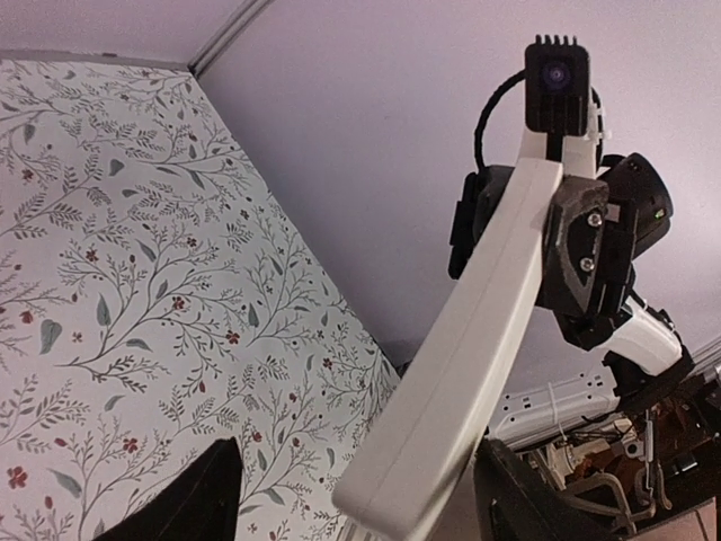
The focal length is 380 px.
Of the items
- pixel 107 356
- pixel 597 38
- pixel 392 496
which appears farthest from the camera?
pixel 597 38

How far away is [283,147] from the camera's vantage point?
67.9 centimetres

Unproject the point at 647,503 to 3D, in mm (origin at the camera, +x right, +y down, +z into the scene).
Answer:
(1299, 1068, 1149)

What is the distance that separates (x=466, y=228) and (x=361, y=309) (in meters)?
0.521

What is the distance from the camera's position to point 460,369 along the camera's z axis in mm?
83

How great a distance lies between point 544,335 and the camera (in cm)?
65.5

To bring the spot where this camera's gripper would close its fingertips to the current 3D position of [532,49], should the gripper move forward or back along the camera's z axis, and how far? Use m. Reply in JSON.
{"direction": "forward", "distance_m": 0.071}

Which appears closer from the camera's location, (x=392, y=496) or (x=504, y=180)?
(x=392, y=496)

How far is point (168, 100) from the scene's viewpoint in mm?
527

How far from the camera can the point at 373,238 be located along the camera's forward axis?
26.69 inches

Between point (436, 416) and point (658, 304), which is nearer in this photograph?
point (436, 416)

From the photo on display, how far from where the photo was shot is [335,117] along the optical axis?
2.082 feet

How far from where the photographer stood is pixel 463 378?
8.1 centimetres

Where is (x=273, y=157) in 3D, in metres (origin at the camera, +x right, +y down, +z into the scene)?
(-0.158, -0.201, 0.691)

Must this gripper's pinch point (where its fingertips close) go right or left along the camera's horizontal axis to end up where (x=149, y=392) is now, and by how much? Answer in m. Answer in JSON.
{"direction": "left", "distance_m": 0.189}

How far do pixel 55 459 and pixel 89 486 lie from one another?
0.033 meters

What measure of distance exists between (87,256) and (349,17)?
21.78 inches

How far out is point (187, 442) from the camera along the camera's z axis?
1.001ft

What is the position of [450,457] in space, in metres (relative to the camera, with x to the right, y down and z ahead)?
(0.019, 0.039, 0.070)

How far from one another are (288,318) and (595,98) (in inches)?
17.52

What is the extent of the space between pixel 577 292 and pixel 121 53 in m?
0.687

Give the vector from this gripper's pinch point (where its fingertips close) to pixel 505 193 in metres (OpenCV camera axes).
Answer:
(0.052, -0.078, 0.035)

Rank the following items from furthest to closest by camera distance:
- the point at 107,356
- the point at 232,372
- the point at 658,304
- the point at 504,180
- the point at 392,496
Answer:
the point at 658,304 → the point at 232,372 → the point at 107,356 → the point at 504,180 → the point at 392,496

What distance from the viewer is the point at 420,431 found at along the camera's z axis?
2.92 inches

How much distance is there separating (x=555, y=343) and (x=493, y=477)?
67.4cm

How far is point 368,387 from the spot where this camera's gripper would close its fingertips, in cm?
51.2

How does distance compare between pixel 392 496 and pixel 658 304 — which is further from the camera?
pixel 658 304
